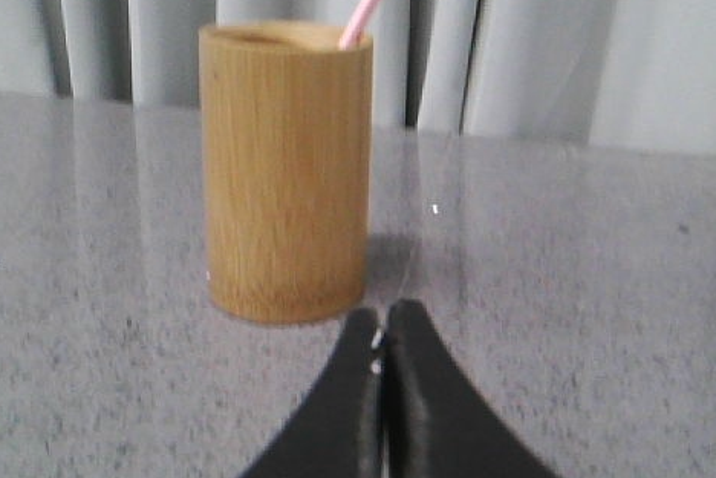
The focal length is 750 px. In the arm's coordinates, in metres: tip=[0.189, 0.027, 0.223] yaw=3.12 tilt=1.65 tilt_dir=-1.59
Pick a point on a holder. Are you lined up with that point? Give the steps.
Holder: pixel (286, 175)
Going straight down, the gripper lands: below the image
Gap right in the image ≈ -0.047 m
Gap up in the image ≈ 0.208 m
Image right, in the arm's axes = (cos(yaw), sin(yaw)) = (cos(3.12), sin(3.12)) = (-1.000, 0.022)
Image up, in the arm's axes = (-sin(yaw), cos(yaw)) = (-0.022, -1.000)
Move = gap right * image right + gap up * image up = -0.047 * (-1.000, 0.022) + 0.208 * (-0.022, -1.000) = (0.042, -0.209) m
Target = tip + move = (0.189, 0.027) + (0.042, -0.209) = (0.231, -0.182) m
Length of the move = sqrt(0.042^2 + (-0.209)^2) = 0.213 m
Lined up (within 0.02 m)? 0.213 >= 0.02, so no
